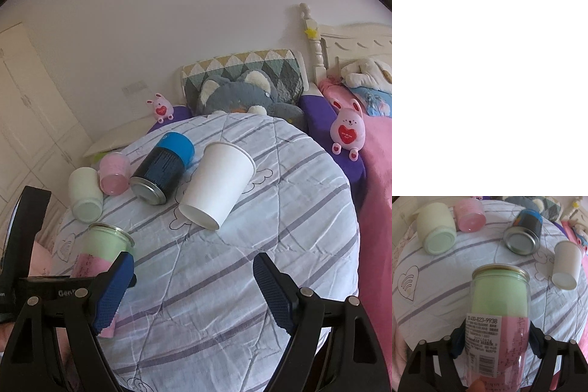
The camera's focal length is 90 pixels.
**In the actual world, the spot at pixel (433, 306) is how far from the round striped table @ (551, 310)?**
I get 7.6 inches.

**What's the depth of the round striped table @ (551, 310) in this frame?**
The camera is 5.3 inches from the round striped table @ (551, 310).

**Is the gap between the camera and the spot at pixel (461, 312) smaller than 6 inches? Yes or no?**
yes

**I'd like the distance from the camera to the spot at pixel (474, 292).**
It's 3.2 inches away.

